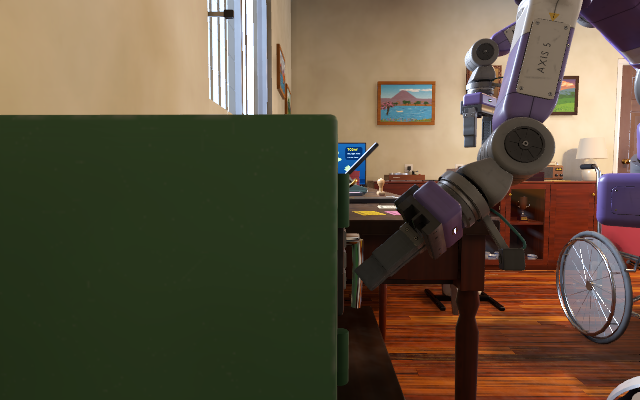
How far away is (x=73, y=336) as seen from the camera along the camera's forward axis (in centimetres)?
33.2

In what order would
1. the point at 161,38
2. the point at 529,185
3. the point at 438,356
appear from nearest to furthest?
1. the point at 161,38
2. the point at 438,356
3. the point at 529,185

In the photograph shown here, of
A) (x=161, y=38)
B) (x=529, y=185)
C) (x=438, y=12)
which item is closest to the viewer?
(x=161, y=38)

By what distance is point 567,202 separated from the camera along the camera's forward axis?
11.361 ft

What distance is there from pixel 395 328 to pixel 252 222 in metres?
2.04

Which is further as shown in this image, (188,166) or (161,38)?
(161,38)

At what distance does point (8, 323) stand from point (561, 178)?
438.9 centimetres

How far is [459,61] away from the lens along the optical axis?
12.991ft

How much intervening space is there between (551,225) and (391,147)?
1.66 metres

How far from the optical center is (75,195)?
1.065 ft

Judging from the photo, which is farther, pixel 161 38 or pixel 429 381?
pixel 429 381

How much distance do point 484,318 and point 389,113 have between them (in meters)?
2.33

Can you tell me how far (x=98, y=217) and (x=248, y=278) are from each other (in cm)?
13.8

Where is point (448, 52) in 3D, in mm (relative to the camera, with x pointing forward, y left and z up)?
(3955, -1332, 1529)

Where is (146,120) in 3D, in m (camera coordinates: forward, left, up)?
(0.320, 0.146, 0.067)

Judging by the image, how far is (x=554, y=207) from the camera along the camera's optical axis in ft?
11.38

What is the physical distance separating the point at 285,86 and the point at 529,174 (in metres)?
3.09

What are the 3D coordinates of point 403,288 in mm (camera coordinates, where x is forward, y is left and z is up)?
(2950, -646, -684)

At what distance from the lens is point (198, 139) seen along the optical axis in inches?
12.62

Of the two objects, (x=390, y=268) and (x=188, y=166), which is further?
(x=390, y=268)

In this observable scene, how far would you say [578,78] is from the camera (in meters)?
3.93

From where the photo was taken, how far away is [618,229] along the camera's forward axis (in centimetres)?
188.2

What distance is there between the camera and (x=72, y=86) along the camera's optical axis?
0.52 m
